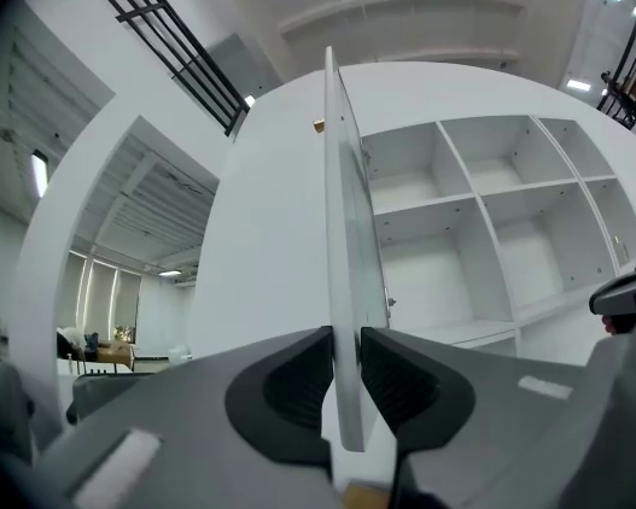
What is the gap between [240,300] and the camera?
0.843 metres

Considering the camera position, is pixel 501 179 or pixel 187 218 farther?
pixel 187 218

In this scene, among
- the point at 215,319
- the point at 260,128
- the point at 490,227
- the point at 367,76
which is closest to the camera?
the point at 490,227

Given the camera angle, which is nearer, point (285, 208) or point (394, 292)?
point (394, 292)

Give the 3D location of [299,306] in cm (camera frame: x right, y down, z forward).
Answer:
(-7.2, 20.3, 69.9)

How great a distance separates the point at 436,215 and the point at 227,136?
5.815 ft

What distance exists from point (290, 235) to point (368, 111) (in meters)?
0.861

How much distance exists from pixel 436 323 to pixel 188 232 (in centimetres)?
298.0

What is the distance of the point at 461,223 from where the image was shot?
1.436 feet

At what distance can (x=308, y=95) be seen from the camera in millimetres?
1217

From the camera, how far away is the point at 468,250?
0.421m

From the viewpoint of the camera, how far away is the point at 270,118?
131.4 cm

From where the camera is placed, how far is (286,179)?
3.114 ft

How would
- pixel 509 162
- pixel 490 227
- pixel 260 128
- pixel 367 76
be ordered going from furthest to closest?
pixel 260 128
pixel 367 76
pixel 509 162
pixel 490 227

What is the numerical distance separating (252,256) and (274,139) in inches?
33.84

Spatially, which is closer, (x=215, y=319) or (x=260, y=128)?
(x=215, y=319)

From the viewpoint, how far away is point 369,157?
604 mm

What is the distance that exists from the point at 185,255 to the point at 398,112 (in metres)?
3.843

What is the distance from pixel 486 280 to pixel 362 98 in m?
1.260

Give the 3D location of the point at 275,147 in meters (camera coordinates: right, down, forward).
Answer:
(-0.300, -0.705, 1.106)

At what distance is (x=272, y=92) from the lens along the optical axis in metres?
1.589

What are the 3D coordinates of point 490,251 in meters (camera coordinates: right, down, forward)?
(0.390, -0.001, 0.305)

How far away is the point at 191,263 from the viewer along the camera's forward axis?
3.258 m
